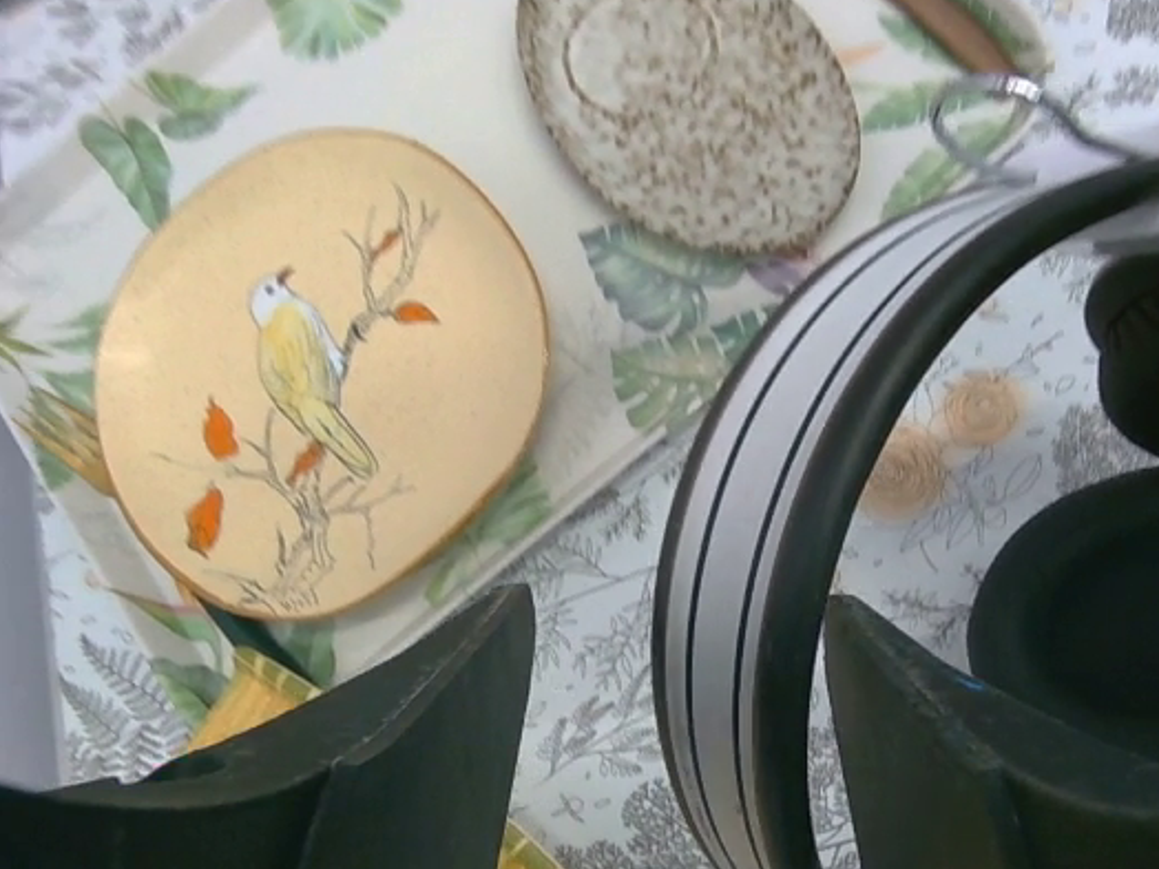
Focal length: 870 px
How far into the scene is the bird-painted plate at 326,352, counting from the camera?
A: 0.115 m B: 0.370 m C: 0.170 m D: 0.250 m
B
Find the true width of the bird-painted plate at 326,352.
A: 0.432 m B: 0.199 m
B
